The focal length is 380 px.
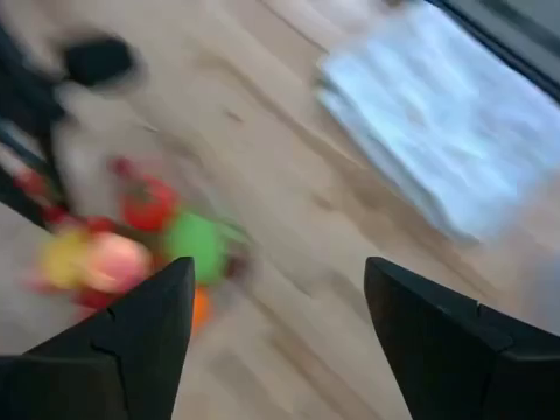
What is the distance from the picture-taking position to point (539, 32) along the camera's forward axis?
1.583 ft

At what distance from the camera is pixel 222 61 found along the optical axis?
456mm

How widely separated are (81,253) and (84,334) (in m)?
0.316

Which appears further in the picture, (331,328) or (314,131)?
(314,131)

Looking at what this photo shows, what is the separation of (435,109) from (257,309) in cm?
29.0

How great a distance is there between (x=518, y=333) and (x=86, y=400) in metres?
0.068

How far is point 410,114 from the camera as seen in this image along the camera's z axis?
0.425 m

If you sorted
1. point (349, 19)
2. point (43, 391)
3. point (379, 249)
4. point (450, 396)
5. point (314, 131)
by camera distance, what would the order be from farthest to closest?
point (349, 19) → point (314, 131) → point (379, 249) → point (450, 396) → point (43, 391)

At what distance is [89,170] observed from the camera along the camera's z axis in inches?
15.92

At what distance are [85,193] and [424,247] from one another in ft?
1.196

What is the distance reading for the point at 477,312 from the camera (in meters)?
0.075

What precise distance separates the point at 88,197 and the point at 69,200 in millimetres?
155

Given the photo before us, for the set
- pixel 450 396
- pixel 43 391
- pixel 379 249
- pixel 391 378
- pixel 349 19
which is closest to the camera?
pixel 43 391

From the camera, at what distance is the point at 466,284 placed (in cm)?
39.8

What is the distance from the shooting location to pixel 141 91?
43.7 cm

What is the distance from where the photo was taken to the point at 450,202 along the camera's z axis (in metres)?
0.382

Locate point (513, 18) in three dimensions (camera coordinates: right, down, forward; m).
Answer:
(0.289, -0.238, 0.488)

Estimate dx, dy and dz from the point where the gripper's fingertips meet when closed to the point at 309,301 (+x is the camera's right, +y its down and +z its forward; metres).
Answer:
(0.026, 0.073, 0.272)

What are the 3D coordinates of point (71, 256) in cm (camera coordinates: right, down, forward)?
(-19.2, 4.2, 33.5)

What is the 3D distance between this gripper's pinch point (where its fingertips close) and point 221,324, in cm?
28.2

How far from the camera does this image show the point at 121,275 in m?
0.323

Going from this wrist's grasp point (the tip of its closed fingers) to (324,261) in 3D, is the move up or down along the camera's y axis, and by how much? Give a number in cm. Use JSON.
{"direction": "down", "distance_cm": 3.5}

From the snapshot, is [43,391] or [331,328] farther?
[331,328]

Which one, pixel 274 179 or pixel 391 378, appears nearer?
pixel 391 378

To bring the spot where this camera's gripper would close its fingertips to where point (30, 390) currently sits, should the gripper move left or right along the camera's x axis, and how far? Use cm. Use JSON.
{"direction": "left", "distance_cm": 2.7}

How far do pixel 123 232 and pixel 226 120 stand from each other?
17.0 cm

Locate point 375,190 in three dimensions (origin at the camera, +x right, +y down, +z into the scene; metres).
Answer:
(0.102, -0.021, 0.420)
